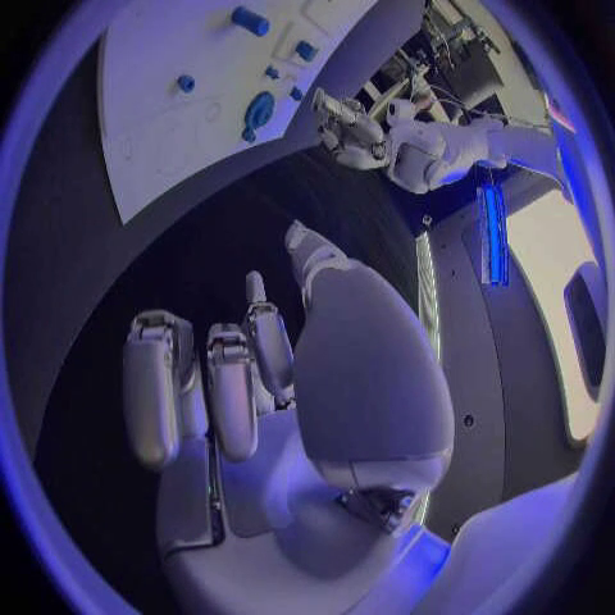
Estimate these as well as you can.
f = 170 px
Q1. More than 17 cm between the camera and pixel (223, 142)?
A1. yes

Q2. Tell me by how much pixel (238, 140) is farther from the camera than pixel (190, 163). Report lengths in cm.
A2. 5.6 cm

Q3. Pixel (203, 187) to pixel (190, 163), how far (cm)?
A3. 8.8 cm

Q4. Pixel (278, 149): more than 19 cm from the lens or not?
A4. yes

